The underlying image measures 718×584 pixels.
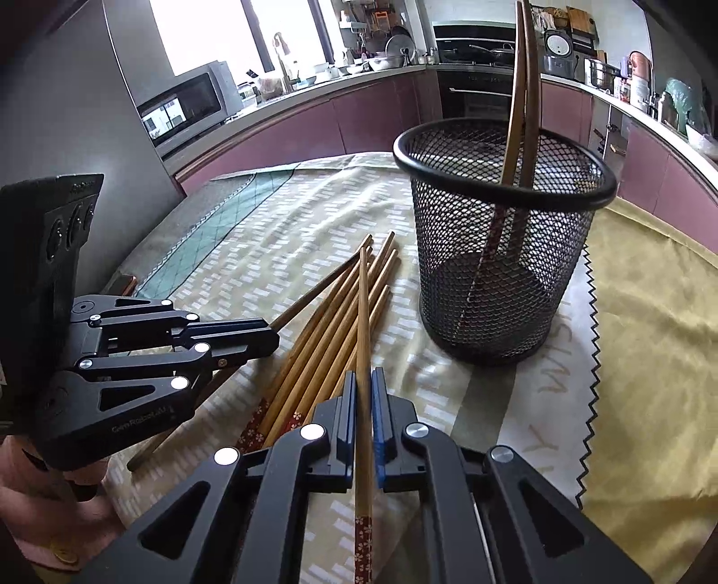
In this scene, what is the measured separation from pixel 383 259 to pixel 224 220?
0.232 meters

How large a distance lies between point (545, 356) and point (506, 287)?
0.214 ft

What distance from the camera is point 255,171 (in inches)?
15.07

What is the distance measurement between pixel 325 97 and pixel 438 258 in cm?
112.7

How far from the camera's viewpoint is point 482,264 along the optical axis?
8.6 cm

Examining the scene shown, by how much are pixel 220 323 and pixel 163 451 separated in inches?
3.97

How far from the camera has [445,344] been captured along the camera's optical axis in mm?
137

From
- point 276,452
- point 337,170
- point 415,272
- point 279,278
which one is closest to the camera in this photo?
point 276,452

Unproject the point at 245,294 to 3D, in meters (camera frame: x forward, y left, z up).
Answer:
(0.204, 0.090, 0.013)

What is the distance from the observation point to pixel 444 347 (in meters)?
0.139

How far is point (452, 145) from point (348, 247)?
0.118 meters

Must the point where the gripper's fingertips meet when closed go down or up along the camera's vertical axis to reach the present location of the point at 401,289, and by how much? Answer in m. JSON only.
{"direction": "up", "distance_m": 0.050}

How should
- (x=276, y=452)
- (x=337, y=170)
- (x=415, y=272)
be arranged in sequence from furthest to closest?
(x=337, y=170), (x=415, y=272), (x=276, y=452)

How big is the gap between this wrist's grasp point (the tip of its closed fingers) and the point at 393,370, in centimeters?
2.0

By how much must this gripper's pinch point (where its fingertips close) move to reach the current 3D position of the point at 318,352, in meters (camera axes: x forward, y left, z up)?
(0.021, 0.024, 0.013)

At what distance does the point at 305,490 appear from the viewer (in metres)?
0.063

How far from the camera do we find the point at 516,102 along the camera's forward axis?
8.5 cm

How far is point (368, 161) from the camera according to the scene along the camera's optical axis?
294 millimetres

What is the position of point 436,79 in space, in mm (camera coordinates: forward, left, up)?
(1517, -591, 1802)

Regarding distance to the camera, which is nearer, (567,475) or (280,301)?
(567,475)

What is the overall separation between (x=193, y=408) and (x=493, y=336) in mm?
135

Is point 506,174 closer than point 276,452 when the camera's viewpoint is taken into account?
No

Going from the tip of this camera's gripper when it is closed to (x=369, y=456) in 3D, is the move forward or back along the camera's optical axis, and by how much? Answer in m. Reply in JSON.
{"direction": "back", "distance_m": 0.027}

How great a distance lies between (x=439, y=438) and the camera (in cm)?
7.6

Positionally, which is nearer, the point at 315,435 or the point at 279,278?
the point at 315,435

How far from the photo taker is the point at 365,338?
141mm

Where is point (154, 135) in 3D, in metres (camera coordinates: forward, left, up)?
(0.532, 0.632, 0.538)
